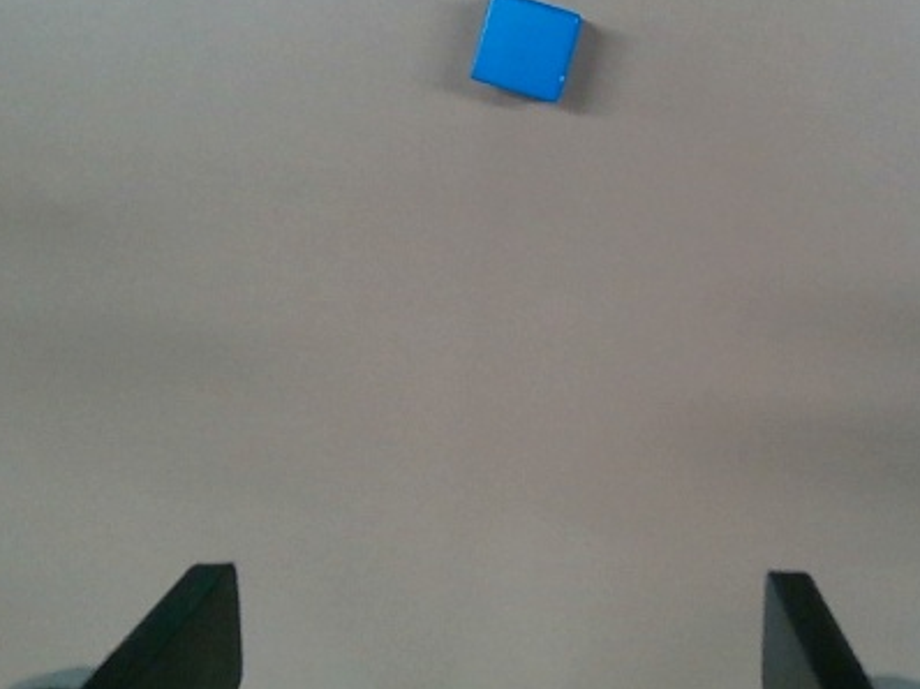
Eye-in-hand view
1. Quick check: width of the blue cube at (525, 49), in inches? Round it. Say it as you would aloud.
Two inches
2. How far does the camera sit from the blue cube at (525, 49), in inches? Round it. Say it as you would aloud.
Nineteen inches
